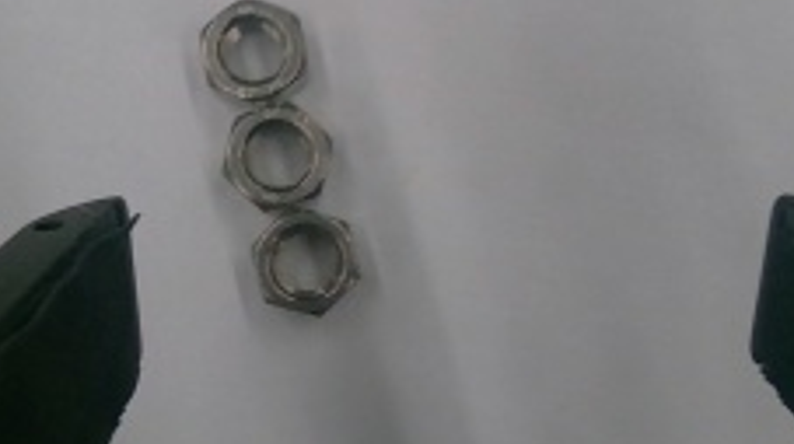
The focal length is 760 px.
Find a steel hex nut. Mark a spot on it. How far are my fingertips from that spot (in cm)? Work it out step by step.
Where the fingertips would meet: pixel (436, 225), depth ≈ 11.2 cm
Steel hex nut: pixel (299, 298), depth ≈ 15.8 cm
Ahead = object depth - fingertip depth = 15.8 - 11.2 = 4.6 cm
Right of the fingertips ≈ -2.5 cm
Down from the fingertips ≈ 1.8 cm
Straight-line distance = √(ahead² + right² + down²) = √(4.6² + (-2.5)² + 1.8²) = 5.5 cm
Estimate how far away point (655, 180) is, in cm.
17.3
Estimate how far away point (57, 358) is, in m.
0.075
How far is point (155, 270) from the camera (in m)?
0.164
